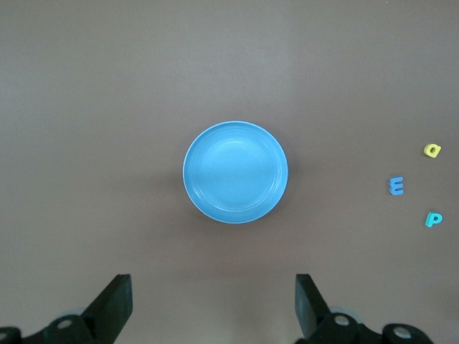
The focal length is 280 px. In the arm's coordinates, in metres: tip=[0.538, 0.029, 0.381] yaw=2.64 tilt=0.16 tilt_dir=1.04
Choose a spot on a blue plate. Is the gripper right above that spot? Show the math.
Blue plate: pixel (234, 164)
Where the gripper would land: (227, 158)
Gap right in the picture ≈ 0.015 m
Gap up in the picture ≈ -0.011 m
Picture right, in the arm's axes = (cos(yaw), sin(yaw)) = (cos(2.64), sin(2.64)) = (-0.877, 0.481)
Picture up, in the arm's axes = (-sin(yaw), cos(yaw)) = (-0.481, -0.877)
Move = gap right × picture right + gap up × picture up = 0.015 × (-0.877, 0.481) + (-0.011) × (-0.481, -0.877) = (-0.008, 0.017) m
Goal = tip + move = (0.538, 0.029) + (-0.008, 0.017) = (0.530, 0.046) m
Distance to move = √((-0.008)² + 0.017²) = 0.019 m
Lined up (within 0.02 m)? 0.019 < 0.02, so yes
